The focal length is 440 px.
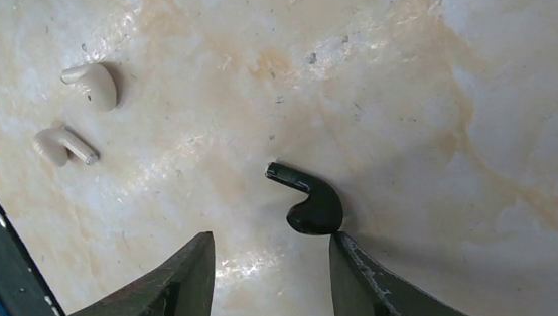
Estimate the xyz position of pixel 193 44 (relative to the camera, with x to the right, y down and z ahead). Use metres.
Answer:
(-0.030, -0.040, 0.155)

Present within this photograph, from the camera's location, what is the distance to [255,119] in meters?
0.152

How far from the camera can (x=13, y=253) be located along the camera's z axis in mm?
269

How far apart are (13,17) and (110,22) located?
6.2 cm

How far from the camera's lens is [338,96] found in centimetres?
13.4

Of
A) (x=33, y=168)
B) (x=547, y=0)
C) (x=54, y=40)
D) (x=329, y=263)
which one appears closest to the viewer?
(x=547, y=0)

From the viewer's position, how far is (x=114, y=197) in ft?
0.668

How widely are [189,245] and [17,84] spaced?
14.8 centimetres

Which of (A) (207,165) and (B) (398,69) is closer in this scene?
(B) (398,69)

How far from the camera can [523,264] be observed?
0.399ft

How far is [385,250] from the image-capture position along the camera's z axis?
0.466 feet

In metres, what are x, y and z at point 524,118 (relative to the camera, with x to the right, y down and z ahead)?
(0.063, -0.010, 0.111)

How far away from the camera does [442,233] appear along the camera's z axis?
0.429 feet

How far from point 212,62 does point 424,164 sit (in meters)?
0.079

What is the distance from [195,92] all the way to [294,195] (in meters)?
0.052

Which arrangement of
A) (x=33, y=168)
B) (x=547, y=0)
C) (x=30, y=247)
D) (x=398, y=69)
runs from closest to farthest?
(x=547, y=0)
(x=398, y=69)
(x=33, y=168)
(x=30, y=247)

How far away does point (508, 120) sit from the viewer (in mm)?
113

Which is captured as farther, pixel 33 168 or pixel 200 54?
pixel 33 168

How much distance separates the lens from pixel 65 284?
252 millimetres

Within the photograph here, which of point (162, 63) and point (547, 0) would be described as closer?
point (547, 0)

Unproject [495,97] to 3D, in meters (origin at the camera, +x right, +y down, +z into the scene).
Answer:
(0.056, -0.016, 0.113)

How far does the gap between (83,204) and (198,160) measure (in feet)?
0.279
